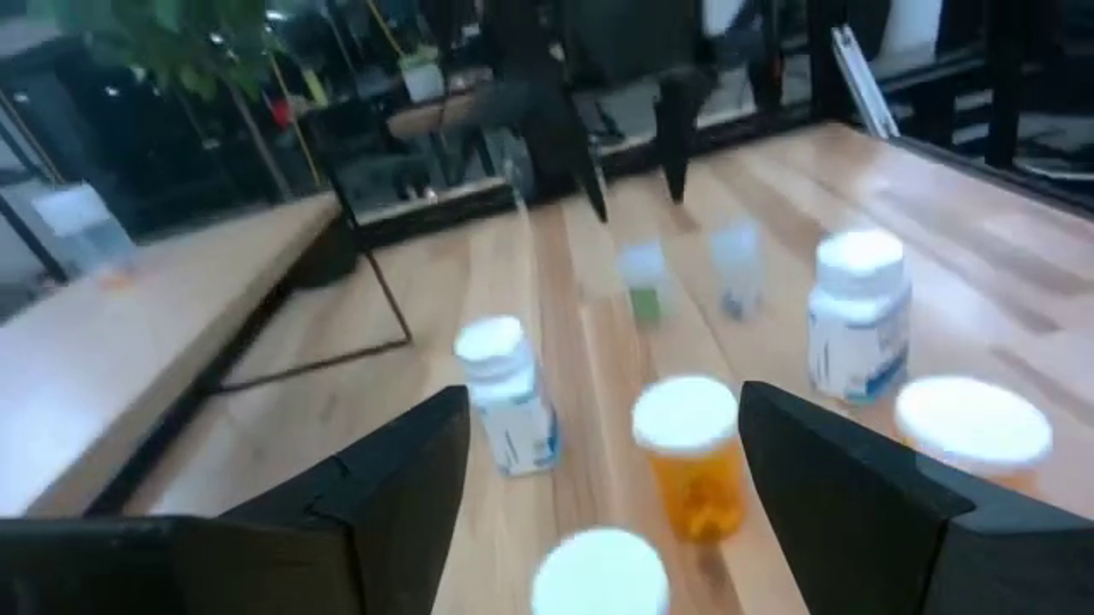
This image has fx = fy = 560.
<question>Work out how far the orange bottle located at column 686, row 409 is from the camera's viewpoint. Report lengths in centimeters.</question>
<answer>Depth: 23.5 cm.</answer>
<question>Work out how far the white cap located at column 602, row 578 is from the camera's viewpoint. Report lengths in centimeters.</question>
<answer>Depth: 17.9 cm.</answer>
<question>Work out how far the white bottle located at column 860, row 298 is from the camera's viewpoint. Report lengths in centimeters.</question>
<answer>Depth: 26.8 cm.</answer>
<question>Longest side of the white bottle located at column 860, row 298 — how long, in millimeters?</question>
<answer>I make the white bottle located at column 860, row 298 about 91 mm.</answer>
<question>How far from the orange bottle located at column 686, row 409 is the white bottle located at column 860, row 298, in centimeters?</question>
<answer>Roughly 11.0 cm in a straight line.</answer>
